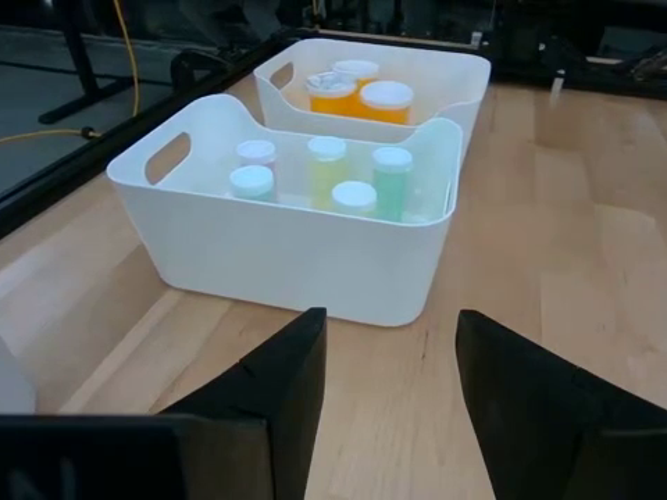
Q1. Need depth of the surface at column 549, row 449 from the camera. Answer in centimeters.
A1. 6.3 centimeters

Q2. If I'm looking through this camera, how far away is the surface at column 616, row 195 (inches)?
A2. 15.2 inches

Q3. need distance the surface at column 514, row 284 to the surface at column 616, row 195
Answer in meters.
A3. 0.171 meters

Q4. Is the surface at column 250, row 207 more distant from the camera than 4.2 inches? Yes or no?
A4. yes

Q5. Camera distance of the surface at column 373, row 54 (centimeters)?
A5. 46.5 centimeters

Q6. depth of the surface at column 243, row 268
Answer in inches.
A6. 10.3 inches

